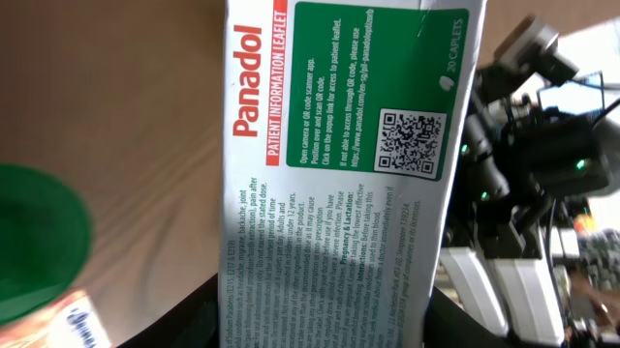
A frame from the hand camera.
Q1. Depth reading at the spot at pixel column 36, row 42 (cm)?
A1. 21.5 cm.

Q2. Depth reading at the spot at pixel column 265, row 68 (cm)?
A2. 6.3 cm.

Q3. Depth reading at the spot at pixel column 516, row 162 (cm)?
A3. 29.8 cm.

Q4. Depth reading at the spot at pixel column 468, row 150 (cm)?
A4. 31.2 cm.

